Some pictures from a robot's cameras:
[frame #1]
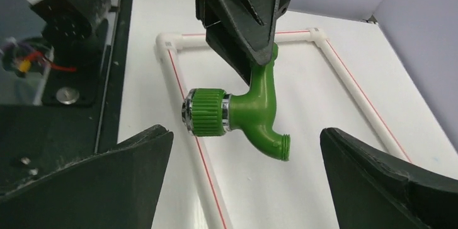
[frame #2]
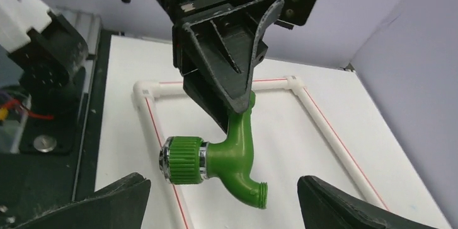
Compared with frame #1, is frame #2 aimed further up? yes
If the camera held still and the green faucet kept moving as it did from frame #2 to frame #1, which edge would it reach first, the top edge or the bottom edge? the top edge
